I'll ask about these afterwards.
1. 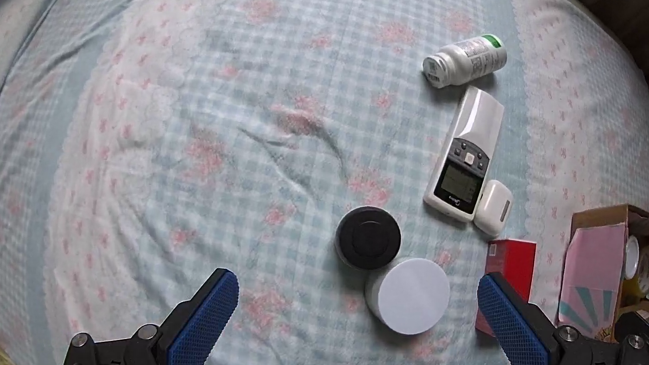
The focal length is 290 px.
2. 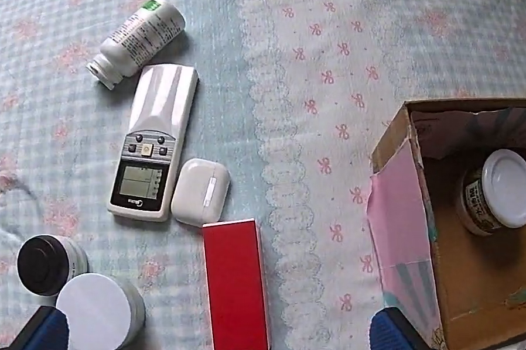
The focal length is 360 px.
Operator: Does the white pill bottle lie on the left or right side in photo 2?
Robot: left
